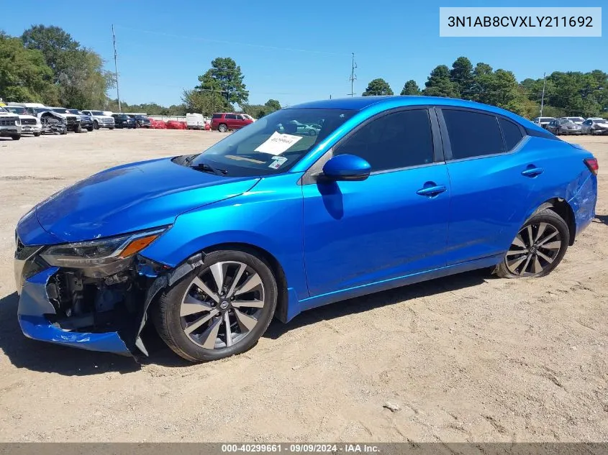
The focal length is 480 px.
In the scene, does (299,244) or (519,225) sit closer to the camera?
(299,244)

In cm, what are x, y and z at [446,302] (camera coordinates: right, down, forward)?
(120, 64, 405)

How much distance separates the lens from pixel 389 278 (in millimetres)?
3633

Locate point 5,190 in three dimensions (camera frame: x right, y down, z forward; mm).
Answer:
(-5606, -689, 9016)

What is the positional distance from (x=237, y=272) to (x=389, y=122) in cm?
166

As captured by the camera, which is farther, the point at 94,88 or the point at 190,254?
the point at 94,88

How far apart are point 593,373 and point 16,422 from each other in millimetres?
3346

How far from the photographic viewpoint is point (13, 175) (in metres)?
11.2

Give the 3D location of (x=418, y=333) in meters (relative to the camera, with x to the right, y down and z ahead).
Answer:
(0.83, 0.78, 3.50)

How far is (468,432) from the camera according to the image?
2459mm

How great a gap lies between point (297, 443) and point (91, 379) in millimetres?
1337

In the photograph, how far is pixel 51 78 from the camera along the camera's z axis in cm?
7438

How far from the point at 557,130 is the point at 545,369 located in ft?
142

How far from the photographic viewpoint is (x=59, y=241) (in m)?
2.78

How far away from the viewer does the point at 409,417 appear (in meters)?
2.56

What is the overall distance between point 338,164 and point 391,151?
0.65 meters

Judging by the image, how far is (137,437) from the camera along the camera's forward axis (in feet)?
7.79

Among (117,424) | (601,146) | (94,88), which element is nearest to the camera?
(117,424)

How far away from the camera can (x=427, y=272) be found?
3.83 metres

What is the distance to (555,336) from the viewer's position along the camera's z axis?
349 centimetres

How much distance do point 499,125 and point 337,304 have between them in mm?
2149

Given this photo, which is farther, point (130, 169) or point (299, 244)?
point (130, 169)

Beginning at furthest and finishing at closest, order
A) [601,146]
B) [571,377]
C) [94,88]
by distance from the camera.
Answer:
[94,88], [601,146], [571,377]
